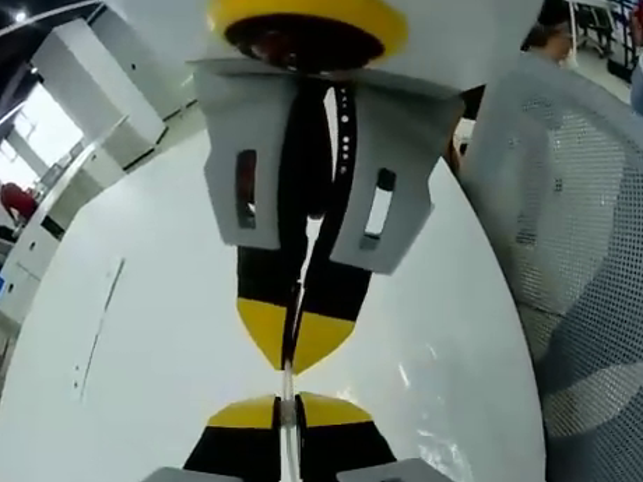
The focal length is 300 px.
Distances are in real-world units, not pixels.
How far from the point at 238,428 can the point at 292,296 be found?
0.058m

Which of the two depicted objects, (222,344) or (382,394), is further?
(222,344)

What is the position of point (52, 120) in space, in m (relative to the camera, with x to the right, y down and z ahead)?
(-4.035, -2.017, 2.852)

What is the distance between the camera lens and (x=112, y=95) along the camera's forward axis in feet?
9.042

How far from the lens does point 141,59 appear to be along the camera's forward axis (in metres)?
3.161

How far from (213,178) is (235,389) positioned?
0.786ft

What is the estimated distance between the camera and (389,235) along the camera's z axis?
0.100 meters

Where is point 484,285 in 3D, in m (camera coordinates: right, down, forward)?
(0.150, 0.037, 0.239)

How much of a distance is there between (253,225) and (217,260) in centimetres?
30.8

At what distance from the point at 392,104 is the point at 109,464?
45.4 centimetres

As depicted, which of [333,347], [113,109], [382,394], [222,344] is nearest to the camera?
[333,347]

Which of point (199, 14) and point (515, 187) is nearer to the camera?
point (515, 187)

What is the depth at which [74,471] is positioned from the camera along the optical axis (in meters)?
0.215

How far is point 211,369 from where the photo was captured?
280 millimetres

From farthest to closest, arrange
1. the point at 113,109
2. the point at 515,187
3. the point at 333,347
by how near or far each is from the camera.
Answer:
the point at 113,109
the point at 515,187
the point at 333,347

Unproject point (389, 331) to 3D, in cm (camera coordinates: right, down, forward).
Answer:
(6.1, 7.8, 24.7)

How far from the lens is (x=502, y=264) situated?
26.2 cm

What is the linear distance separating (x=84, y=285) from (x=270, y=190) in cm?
66.6

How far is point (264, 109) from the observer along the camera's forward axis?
0.080 meters

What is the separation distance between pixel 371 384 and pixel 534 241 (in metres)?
0.198

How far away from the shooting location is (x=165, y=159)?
75.7 centimetres

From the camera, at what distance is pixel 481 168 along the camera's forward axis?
292 millimetres
